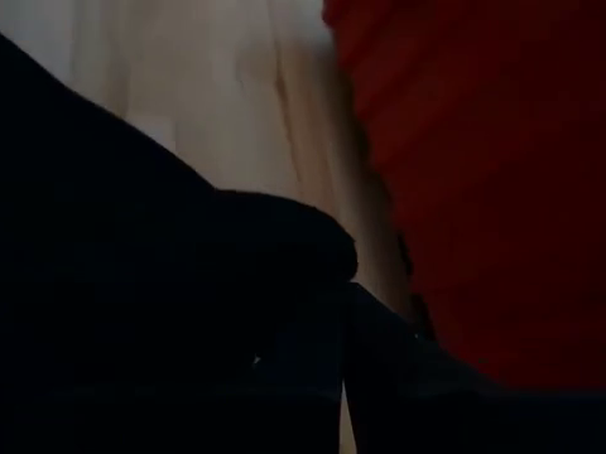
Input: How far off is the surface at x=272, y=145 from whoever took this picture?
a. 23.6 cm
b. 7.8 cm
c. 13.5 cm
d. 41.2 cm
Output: a. 23.6 cm
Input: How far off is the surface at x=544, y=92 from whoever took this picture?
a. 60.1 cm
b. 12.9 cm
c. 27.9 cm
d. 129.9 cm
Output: b. 12.9 cm
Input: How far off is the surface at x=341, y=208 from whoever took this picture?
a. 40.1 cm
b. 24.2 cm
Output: b. 24.2 cm
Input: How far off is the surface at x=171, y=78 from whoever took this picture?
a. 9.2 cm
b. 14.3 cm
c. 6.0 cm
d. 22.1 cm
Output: d. 22.1 cm
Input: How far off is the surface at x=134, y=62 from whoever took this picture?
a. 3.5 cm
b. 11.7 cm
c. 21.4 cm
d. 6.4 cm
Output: c. 21.4 cm
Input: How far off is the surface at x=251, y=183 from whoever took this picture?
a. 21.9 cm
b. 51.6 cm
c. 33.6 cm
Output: a. 21.9 cm
